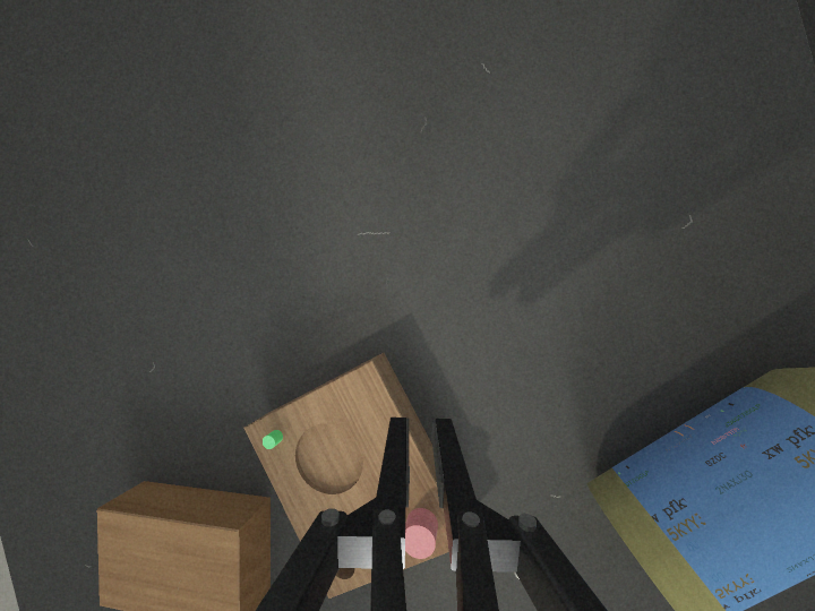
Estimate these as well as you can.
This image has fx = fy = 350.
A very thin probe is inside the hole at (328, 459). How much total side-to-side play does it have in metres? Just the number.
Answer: 0.04
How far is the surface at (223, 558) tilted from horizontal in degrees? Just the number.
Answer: 0
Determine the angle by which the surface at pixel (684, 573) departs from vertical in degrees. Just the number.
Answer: 75
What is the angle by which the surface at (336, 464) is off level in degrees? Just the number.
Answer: 0
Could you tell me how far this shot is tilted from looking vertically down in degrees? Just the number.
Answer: 11
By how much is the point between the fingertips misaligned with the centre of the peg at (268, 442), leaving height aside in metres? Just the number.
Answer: 0.09
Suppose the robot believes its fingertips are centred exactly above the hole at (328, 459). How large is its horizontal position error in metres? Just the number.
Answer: 0.07
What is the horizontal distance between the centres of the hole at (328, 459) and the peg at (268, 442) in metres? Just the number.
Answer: 0.03
